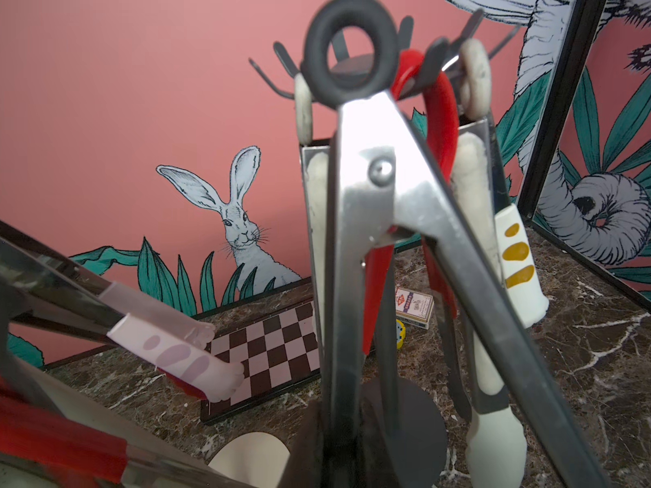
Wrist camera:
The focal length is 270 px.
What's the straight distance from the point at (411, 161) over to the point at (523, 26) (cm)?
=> ~62cm
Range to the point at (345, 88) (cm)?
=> ~6cm
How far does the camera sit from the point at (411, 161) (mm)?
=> ~60mm
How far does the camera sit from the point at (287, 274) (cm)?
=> ~64cm
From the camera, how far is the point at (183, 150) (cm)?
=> ~46cm
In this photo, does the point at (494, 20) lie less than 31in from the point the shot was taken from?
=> Yes
